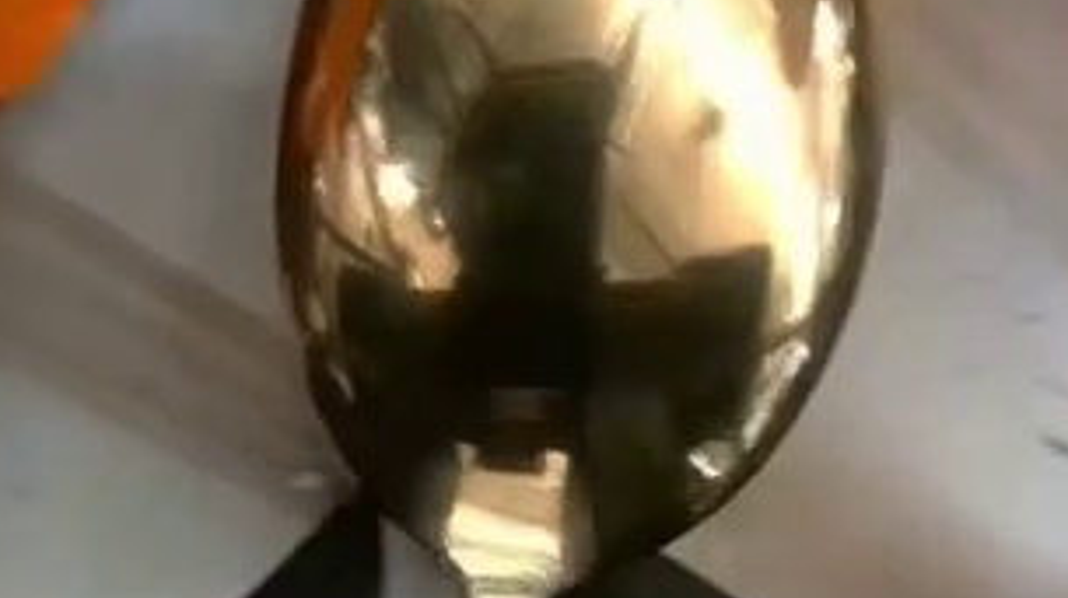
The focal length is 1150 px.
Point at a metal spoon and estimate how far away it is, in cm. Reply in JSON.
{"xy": [576, 155], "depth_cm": 7.7}
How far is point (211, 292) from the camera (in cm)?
10.0
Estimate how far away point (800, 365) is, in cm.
8.3
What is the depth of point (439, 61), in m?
0.08
